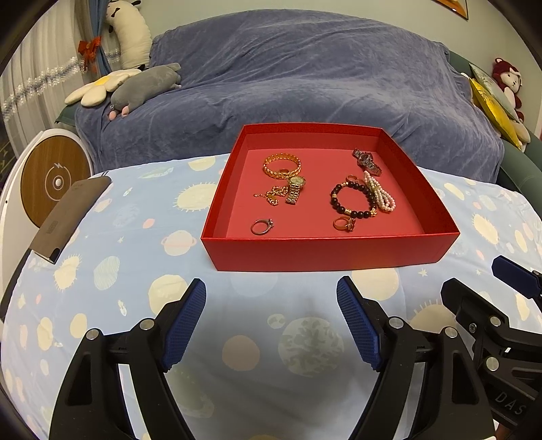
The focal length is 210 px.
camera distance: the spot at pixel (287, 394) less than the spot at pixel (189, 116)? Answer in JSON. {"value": true}
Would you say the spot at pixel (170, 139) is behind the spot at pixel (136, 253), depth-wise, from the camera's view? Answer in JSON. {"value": true}
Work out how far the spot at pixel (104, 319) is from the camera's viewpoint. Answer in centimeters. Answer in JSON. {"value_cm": 15.3}
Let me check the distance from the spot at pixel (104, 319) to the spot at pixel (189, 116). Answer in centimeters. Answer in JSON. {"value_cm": 74.9}
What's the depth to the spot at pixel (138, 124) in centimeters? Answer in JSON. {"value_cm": 68.9}
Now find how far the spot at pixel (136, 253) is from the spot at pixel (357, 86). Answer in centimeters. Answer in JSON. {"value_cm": 96.6}
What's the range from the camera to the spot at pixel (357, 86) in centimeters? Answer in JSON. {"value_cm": 70.4}
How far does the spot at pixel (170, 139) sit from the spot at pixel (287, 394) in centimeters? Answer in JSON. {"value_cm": 87.5}
